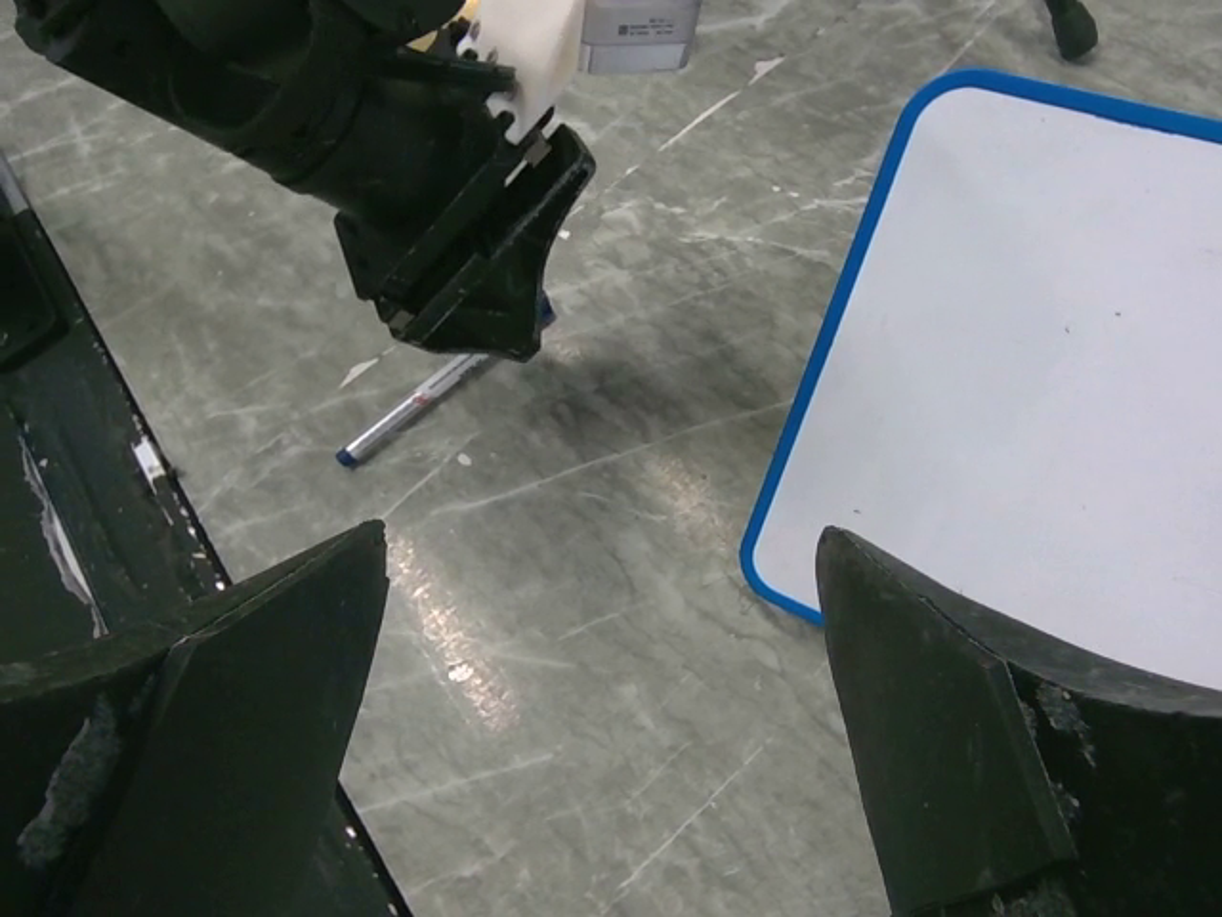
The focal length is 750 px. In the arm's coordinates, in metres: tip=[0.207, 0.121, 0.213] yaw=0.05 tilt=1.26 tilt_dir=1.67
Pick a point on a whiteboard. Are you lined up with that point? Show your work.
Whiteboard: pixel (1007, 415)
Going straight down, the gripper lands at: (688, 664)
Offset right in the picture ≈ 0.123 m
Offset up in the picture ≈ 0.075 m
Picture right, in the arm's axes = (cos(yaw), sin(yaw)) = (cos(0.05), sin(0.05)) = (0.999, 0.050)
Picture up, in the arm's axes = (-sin(yaw), cos(yaw)) = (-0.050, 0.999)
Move = offset right * picture right + offset up * picture up = 0.123 * (0.999, 0.050) + 0.075 * (-0.050, 0.999) = (0.119, 0.081) m
New position = tip + move = (0.207, 0.121) + (0.119, 0.081) = (0.326, 0.202) m
Length of the move = sqrt(0.119^2 + 0.081^2) = 0.144 m
Lined up (within 0.02 m)? 0.144 >= 0.02, so no
